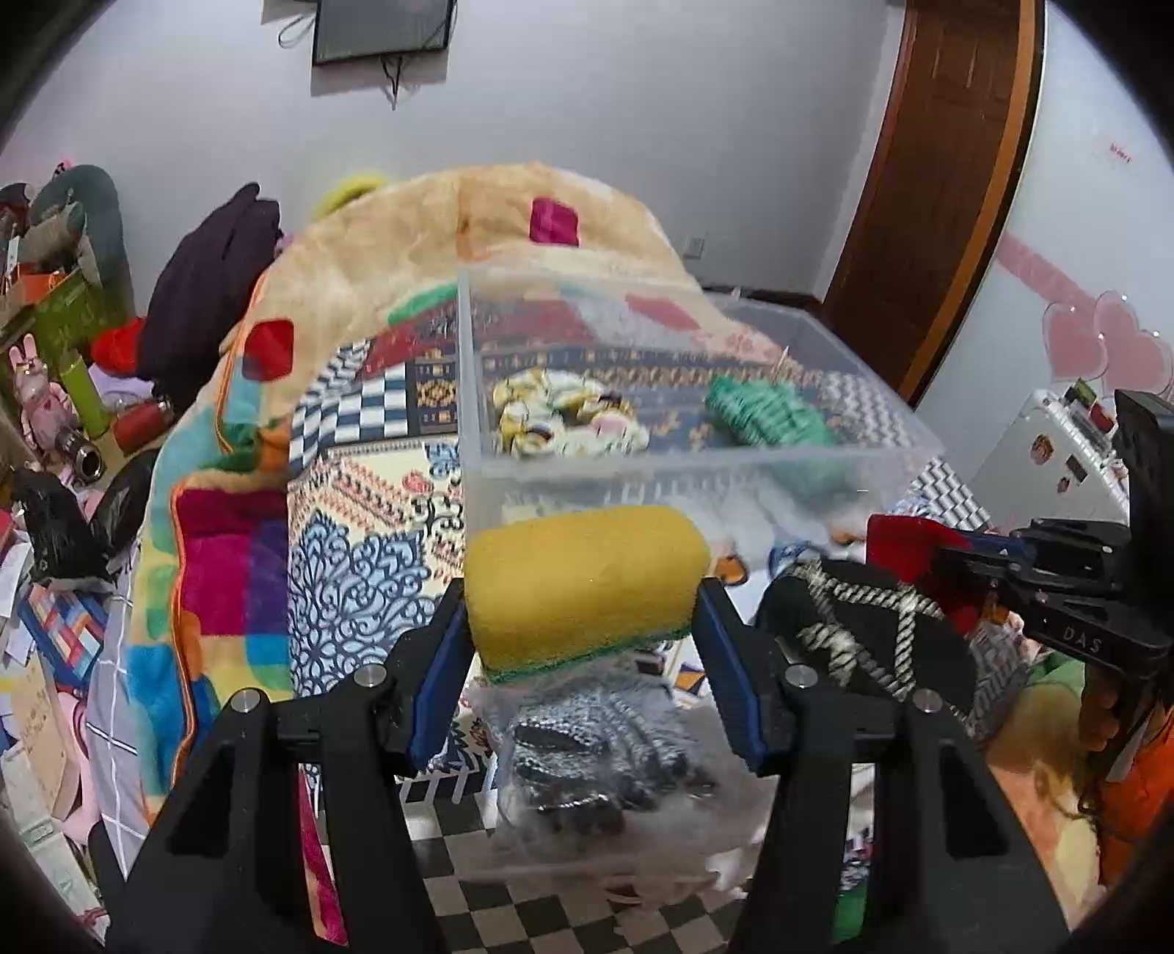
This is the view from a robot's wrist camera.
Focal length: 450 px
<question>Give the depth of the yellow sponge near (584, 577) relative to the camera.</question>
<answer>That's 10.0 cm.</answer>
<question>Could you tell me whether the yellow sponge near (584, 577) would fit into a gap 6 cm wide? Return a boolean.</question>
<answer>true</answer>
